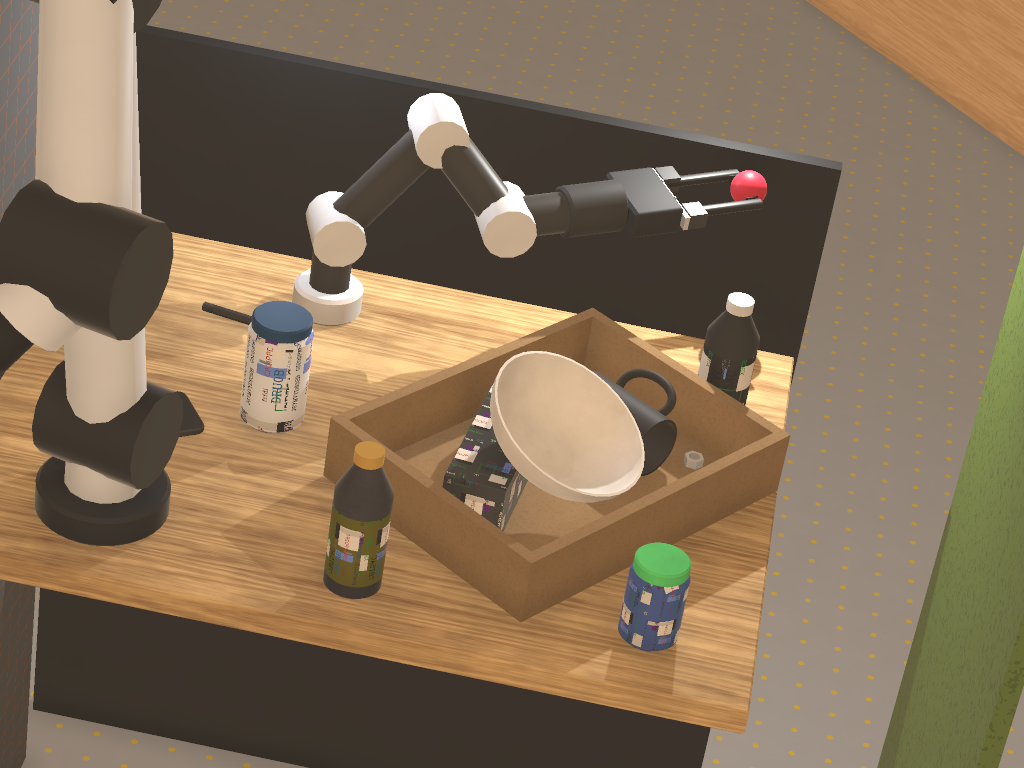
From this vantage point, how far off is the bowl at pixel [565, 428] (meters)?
approx. 2.95 m
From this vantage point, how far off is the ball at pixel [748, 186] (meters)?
approx. 3.21 m
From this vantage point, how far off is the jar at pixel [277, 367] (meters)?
approx. 2.94 m
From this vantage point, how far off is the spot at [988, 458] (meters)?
approx. 3.09 m
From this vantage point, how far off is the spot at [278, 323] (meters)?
approx. 2.93 m
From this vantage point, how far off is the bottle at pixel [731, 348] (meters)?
approx. 3.07 m
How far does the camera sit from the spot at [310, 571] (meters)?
approx. 2.80 m
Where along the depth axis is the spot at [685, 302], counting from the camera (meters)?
approx. 3.38 m
